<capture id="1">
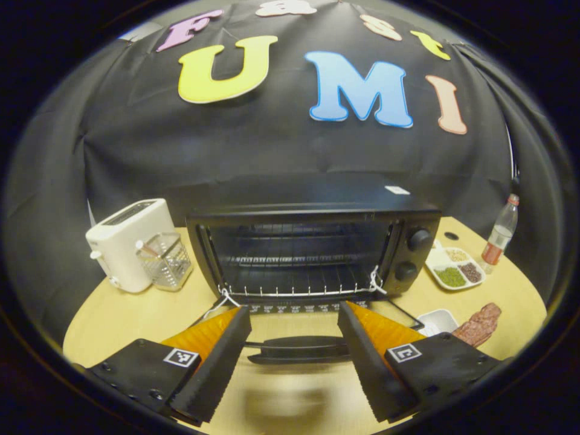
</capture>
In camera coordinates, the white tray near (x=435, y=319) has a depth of 19.6 cm.
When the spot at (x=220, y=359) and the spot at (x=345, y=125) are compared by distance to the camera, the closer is the spot at (x=220, y=359).
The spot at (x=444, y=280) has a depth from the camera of 28.5 cm.
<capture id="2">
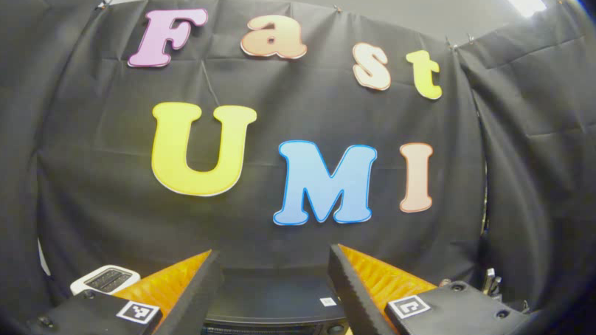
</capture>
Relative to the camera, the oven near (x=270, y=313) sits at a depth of 41.2 cm.
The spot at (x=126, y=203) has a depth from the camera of 60.6 cm.
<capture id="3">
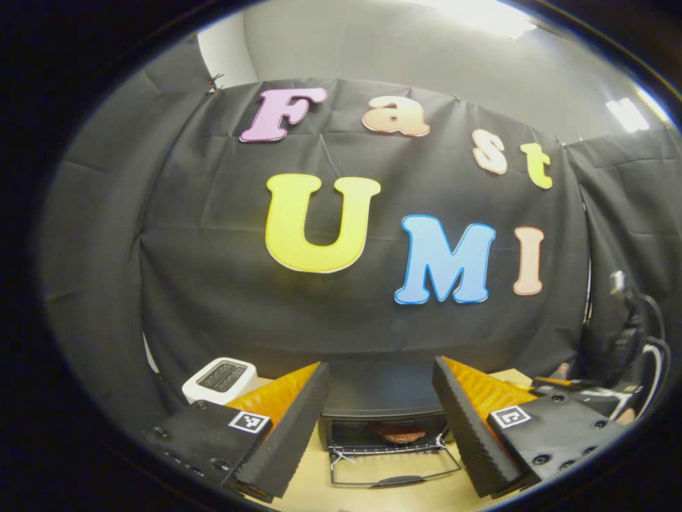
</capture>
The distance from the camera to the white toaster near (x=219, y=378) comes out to 41.9 cm.
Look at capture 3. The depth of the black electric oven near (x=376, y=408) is 33.1 cm.
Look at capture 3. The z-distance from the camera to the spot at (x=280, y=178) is 67.7 cm.
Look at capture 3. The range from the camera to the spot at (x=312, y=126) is 70.2 cm.
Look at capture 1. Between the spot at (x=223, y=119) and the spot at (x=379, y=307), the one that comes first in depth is the spot at (x=379, y=307).
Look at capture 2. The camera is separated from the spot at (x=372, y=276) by 10.8 cm.
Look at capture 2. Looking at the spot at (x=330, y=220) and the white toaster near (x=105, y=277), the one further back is the spot at (x=330, y=220).
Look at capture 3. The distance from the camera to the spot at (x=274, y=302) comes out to 64.2 cm.
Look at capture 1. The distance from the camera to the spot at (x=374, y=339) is 7.9 cm.
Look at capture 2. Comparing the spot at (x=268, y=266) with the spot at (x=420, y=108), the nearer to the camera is the spot at (x=268, y=266).
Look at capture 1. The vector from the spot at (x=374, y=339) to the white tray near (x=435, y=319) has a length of 24.2 cm.
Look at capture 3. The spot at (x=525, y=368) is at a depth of 62.1 cm.
